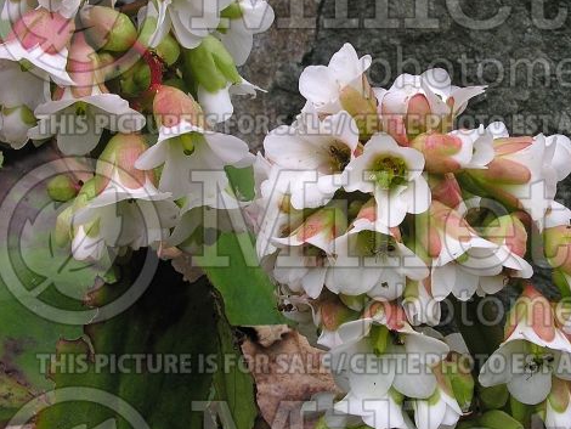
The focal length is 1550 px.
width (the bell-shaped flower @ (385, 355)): 0.025 metres
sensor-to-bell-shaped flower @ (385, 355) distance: 0.343 metres
